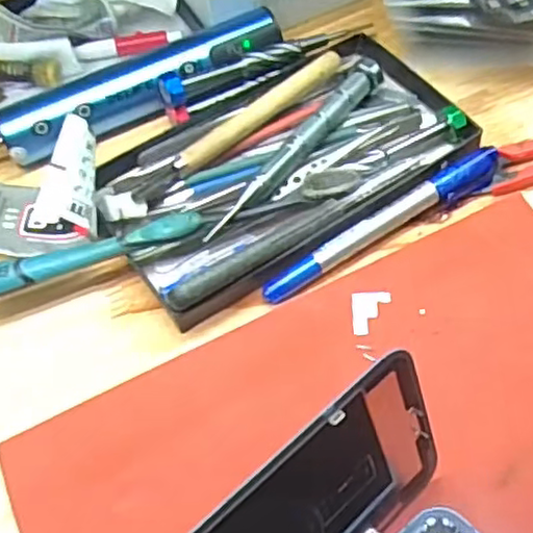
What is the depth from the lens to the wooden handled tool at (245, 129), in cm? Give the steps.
Edge pixels: (135, 199), (340, 58)
Real size across the line of sight: about 12.2 cm
Size in pixels = sqrt((340 - 135)^2 + (199 - 58)^2) = 249 px
Focal length: about 690 px
Depth = focal length * real size / size in pixels = 690 * 12.2 / 249 = 33.8 cm
